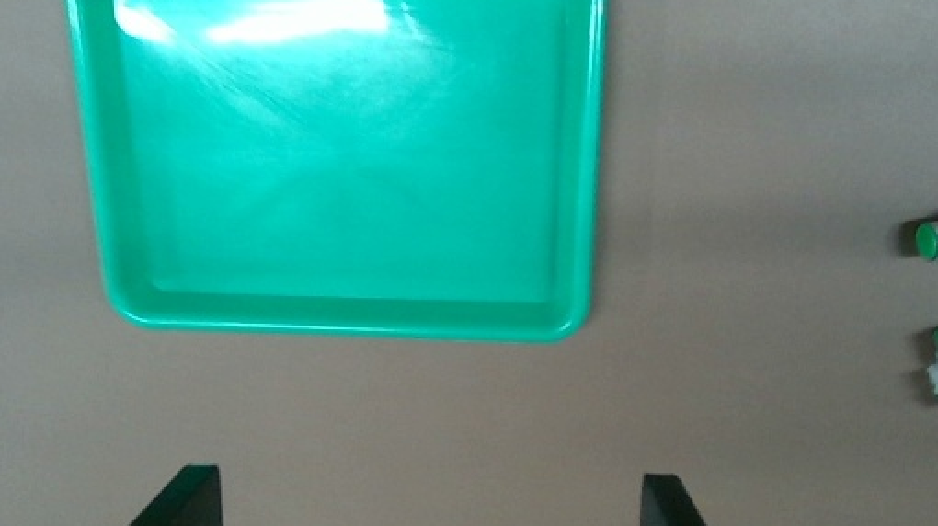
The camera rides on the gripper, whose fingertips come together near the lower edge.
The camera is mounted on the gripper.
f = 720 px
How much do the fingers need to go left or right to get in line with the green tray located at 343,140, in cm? Something like 8.1 centimeters to the left.
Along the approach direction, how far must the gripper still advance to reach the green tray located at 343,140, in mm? Approx. 330 millimeters.
